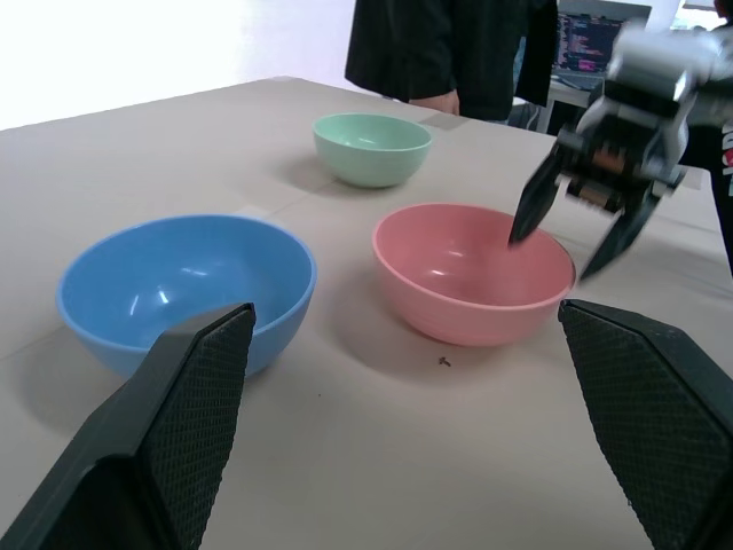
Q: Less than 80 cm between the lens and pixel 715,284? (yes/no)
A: Yes
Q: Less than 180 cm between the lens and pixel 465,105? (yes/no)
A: Yes
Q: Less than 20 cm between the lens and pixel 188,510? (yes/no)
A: Yes
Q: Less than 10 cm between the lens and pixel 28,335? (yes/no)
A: No
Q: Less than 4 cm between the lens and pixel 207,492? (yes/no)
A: No
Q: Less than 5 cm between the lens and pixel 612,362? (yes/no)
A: No
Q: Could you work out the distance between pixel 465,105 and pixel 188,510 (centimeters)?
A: 94.5 cm
